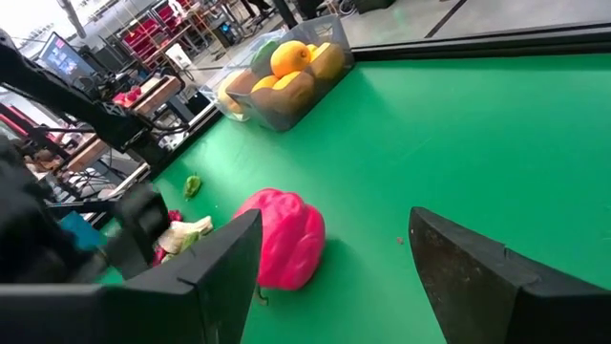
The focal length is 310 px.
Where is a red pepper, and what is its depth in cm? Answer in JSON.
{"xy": [293, 223], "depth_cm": 24.4}
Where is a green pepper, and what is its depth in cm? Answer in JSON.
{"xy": [194, 182], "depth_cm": 53.1}
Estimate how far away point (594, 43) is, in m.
0.272
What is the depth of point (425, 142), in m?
0.308
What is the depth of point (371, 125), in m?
0.380
